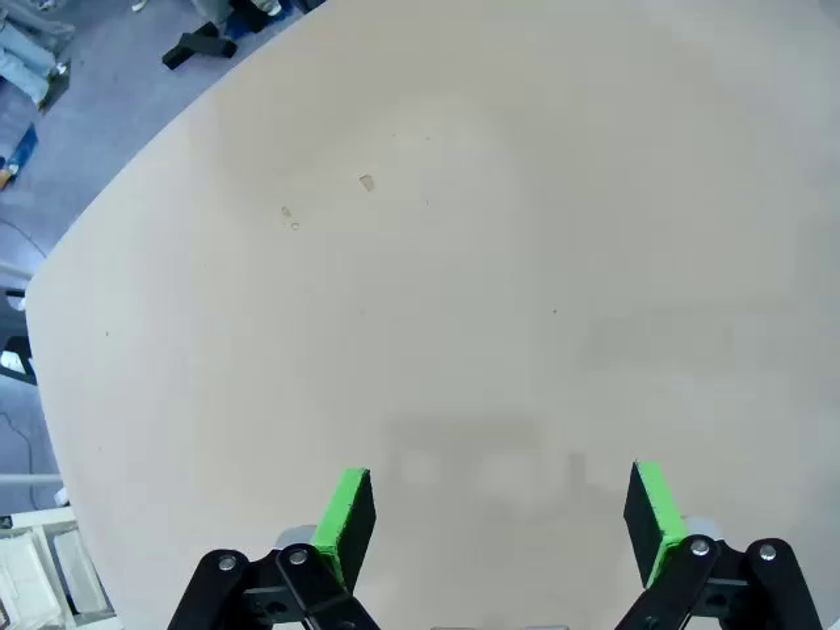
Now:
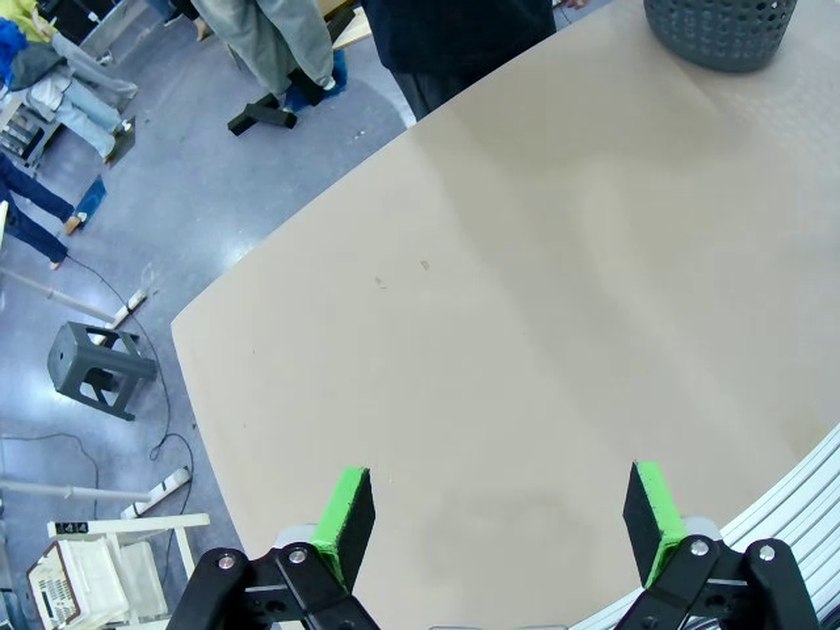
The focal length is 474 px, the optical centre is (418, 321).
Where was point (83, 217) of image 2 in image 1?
[14, 169]
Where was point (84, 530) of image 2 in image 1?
[8, 525]
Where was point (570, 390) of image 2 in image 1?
[640, 421]
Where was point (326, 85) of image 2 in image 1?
[270, 11]
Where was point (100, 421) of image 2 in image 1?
[28, 394]
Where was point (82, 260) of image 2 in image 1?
[9, 217]
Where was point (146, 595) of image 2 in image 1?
[82, 591]
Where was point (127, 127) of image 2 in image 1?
[62, 71]
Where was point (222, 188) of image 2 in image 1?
[153, 127]
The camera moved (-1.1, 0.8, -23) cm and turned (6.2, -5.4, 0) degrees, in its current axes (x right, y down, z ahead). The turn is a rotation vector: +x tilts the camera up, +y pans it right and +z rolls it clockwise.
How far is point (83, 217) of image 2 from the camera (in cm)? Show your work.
Match in image 1: (14, 169)
Lens distortion: too large to triangulate
Depth ≈ 246.4 cm
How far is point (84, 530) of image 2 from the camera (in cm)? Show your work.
Match in image 1: (8, 525)
Lens distortion: too large to triangulate
Depth ≈ 115.8 cm
